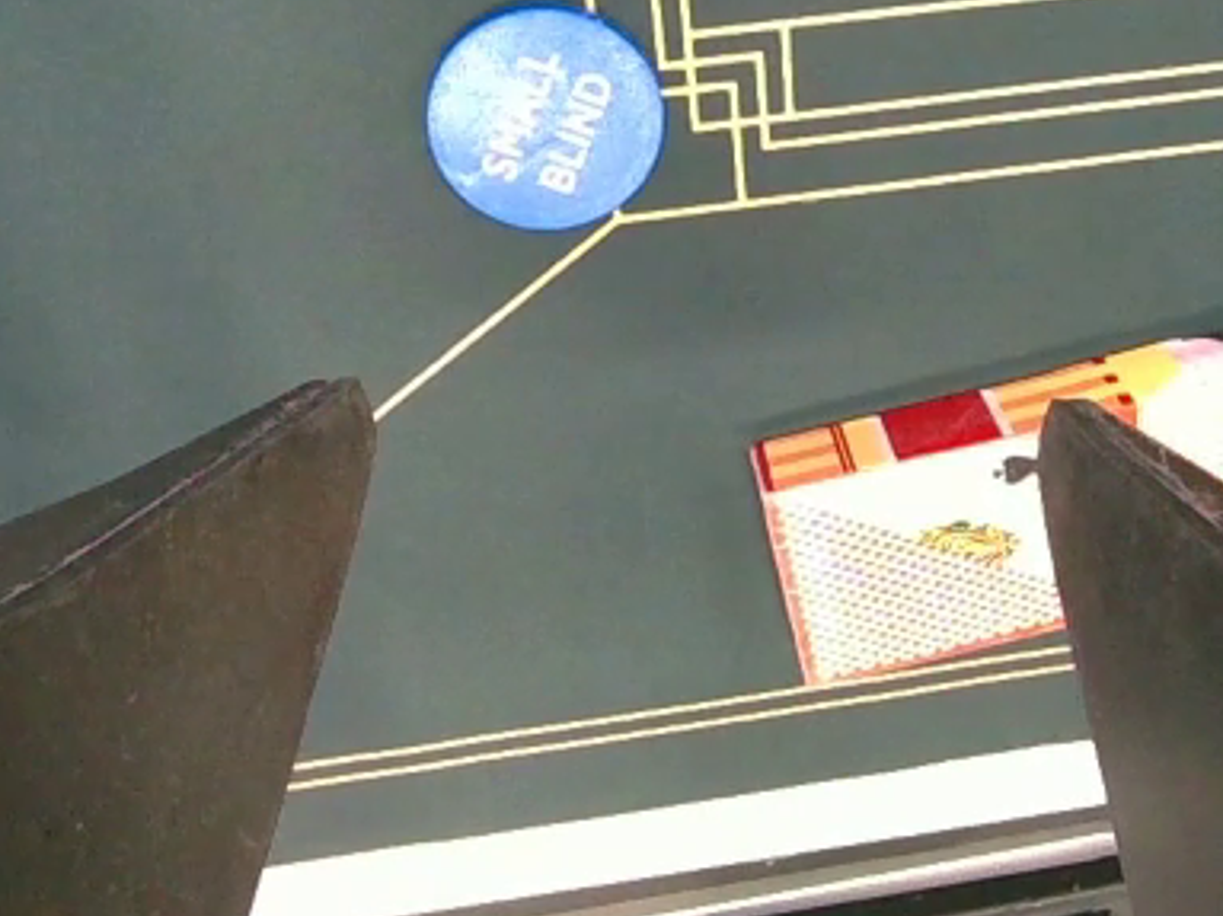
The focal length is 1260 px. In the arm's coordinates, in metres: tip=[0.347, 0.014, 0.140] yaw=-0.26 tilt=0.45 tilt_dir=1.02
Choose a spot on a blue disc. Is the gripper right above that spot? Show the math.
Blue disc: pixel (544, 100)
Going straight down, the gripper lands at: (643, 94)
Gap right in the image ≈ -0.021 m
Gap up in the image ≈ 0.000 m
Image right, in the arm's axes = (cos(yaw), sin(yaw)) = (cos(-0.26), sin(-0.26)) = (0.966, -0.257)
Image up, in the arm's axes = (-sin(yaw), cos(yaw)) = (0.257, 0.966)
Move = gap right × image right + gap up × image up = -0.021 × (0.966, -0.257) + 0.000 × (0.257, 0.966) = (-0.020, 0.005) m
Goal = tip + move = (0.347, 0.014) + (-0.020, 0.005) = (0.327, 0.019) m
Distance to move = √((-0.020)² + 0.005²) = 0.021 m
Lined up (within 0.02 m)? 0.021 ≥ 0.02, so no
